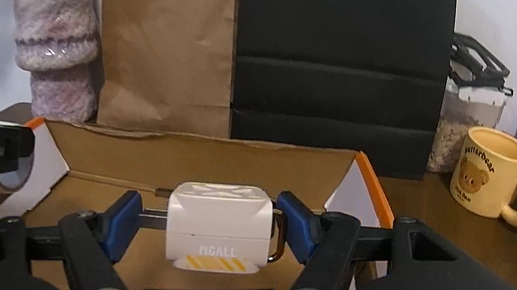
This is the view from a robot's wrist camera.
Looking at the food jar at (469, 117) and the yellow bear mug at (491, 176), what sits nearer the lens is the yellow bear mug.
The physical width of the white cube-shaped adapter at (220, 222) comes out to 0.040 meters.
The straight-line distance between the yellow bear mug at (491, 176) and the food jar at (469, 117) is 0.094 meters.
